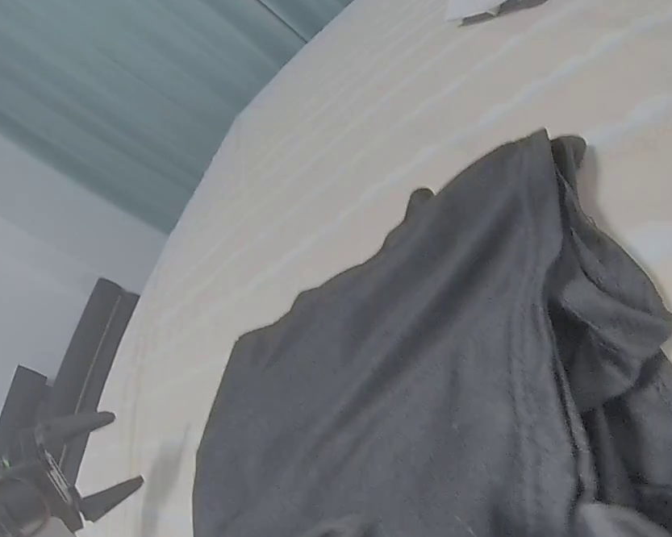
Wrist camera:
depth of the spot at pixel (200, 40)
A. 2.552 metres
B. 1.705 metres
B
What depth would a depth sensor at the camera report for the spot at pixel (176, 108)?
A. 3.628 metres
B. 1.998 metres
B
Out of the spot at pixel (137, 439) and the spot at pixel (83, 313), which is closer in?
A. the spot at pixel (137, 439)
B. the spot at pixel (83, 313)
A
